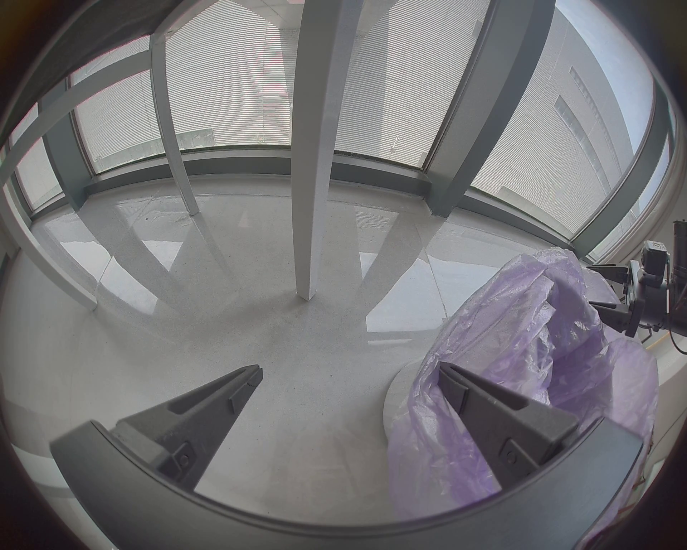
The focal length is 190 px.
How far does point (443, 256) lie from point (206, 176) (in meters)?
0.70

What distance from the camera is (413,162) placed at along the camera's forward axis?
1.717 feet

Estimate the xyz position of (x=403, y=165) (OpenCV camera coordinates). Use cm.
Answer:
(19.9, -35.9, 53.5)

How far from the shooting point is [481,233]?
0.52 meters

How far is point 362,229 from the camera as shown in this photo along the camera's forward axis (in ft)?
1.37

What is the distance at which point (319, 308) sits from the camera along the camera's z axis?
0.30m

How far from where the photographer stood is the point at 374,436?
0.691 ft

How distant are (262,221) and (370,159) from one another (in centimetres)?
38.9

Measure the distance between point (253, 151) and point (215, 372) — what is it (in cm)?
55.3

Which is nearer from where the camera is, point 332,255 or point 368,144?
point 332,255

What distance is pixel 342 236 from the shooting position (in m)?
0.40

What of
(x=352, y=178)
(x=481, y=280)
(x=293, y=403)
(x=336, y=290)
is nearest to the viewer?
(x=293, y=403)

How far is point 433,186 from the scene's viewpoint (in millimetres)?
496

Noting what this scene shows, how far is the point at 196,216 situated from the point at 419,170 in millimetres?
659

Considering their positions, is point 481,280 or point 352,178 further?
point 352,178

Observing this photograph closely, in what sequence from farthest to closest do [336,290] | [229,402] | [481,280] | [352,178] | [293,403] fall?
[352,178], [481,280], [336,290], [293,403], [229,402]

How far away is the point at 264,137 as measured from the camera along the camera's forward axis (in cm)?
44.3

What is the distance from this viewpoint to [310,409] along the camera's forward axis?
8.69 inches

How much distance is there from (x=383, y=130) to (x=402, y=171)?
13.5cm

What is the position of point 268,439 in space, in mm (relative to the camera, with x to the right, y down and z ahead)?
(-99, 219, 188)

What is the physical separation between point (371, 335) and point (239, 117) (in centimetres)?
64.5

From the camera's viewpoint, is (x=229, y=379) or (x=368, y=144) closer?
(x=229, y=379)

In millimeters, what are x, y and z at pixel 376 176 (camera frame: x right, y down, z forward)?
(99, -292, 501)
